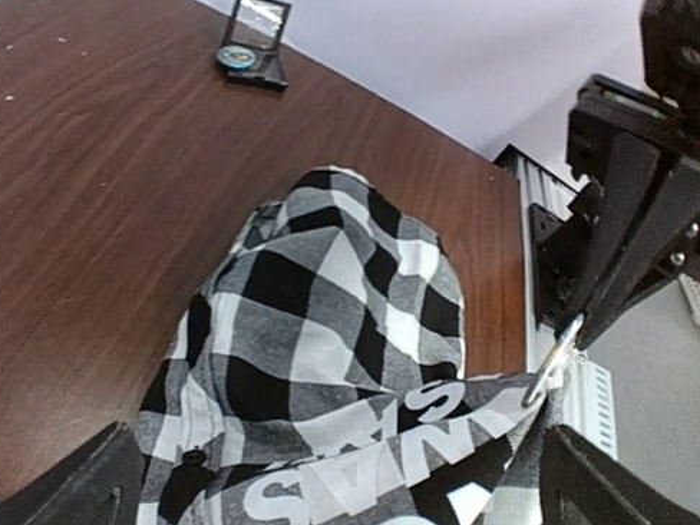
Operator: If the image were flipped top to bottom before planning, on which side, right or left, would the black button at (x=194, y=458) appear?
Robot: left
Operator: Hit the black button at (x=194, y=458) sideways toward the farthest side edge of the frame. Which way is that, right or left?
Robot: right
